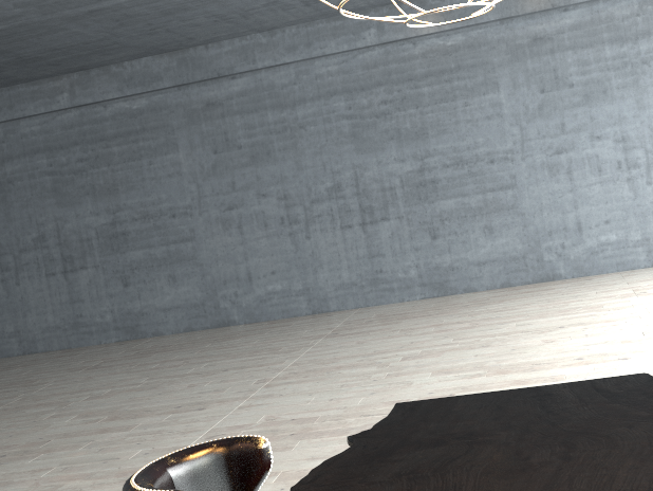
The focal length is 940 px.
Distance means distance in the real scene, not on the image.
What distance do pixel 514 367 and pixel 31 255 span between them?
31.9 ft

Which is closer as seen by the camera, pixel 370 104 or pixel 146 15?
pixel 146 15

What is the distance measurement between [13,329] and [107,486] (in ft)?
31.9

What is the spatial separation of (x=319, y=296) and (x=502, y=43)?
4609mm

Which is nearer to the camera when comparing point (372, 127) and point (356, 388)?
point (356, 388)

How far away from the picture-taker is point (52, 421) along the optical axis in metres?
9.25

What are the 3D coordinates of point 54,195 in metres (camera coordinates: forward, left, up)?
(15.16, 4.41, 0.81)

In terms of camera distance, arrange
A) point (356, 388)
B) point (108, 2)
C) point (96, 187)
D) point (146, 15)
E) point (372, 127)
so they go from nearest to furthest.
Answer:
point (356, 388)
point (108, 2)
point (146, 15)
point (372, 127)
point (96, 187)

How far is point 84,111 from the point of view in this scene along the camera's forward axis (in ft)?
49.0

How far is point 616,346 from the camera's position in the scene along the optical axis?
327 inches

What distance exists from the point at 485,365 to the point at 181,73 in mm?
7873

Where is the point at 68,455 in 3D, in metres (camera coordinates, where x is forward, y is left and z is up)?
(7.66, 2.10, -1.71)

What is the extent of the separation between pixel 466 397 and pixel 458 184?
34.6 feet

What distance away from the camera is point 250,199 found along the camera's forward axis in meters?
14.4

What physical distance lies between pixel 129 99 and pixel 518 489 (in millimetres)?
13241

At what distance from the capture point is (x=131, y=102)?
14733 millimetres

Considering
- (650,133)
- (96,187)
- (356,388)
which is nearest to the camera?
(356,388)

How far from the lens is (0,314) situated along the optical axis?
15563 mm

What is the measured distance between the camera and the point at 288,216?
14.3 metres

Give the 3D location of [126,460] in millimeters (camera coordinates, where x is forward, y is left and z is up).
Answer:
(7155, 1523, -1634)

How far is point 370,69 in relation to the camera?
13.9m

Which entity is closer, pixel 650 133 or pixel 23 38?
pixel 23 38

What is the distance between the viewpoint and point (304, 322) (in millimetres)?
13639
